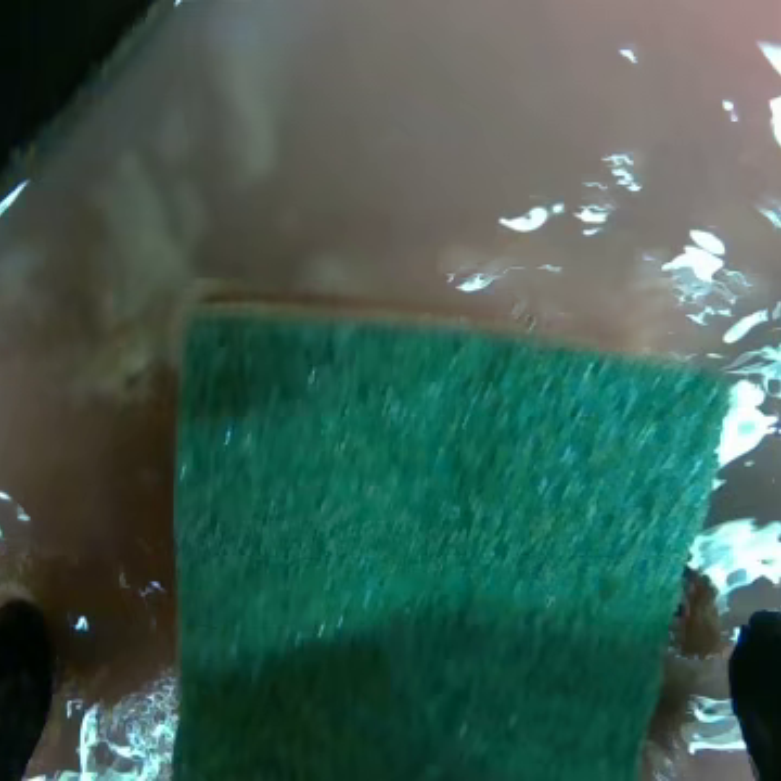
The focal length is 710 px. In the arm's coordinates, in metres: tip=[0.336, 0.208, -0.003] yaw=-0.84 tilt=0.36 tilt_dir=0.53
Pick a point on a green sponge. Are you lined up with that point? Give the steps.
Green sponge: at (445, 480)
Going straight down, the gripper lands at: (385, 641)
Error right in the image ≈ 0.008 m
Error up in the image ≈ 0.022 m
Image right, in the arm's axes = (cos(yaw), sin(yaw)) = (cos(-0.84), sin(-0.84)) = (0.667, -0.745)
Image up, in the arm's axes = (-sin(yaw), cos(yaw)) = (0.745, 0.667)
Move = error right × image right + error up × image up = 0.008 × (0.667, -0.745) + 0.022 × (0.745, 0.667) = (0.022, 0.009) m
New position = tip + move = (0.336, 0.208) + (0.022, 0.009) = (0.358, 0.217) m
Distance to move = √(0.022² + 0.009²) = 0.024 m
Lined up (within 0.02 m)? 0.024 ≥ 0.02, so no
